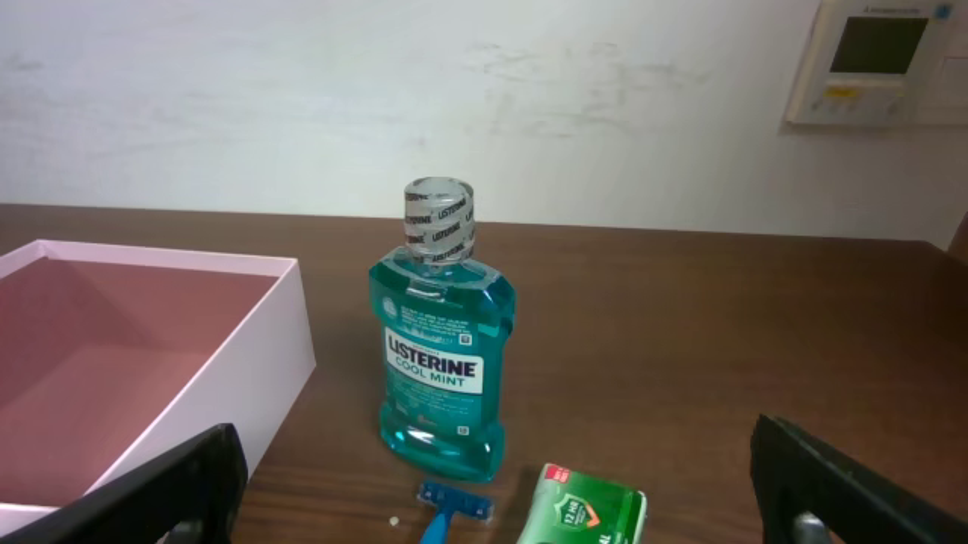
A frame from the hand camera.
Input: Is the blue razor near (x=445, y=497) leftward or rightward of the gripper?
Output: left
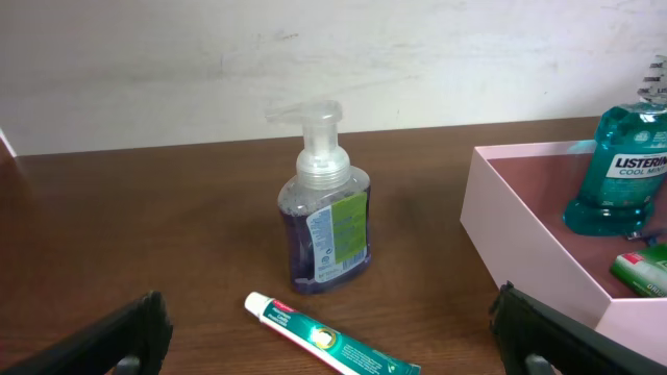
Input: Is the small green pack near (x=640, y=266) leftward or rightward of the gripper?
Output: right
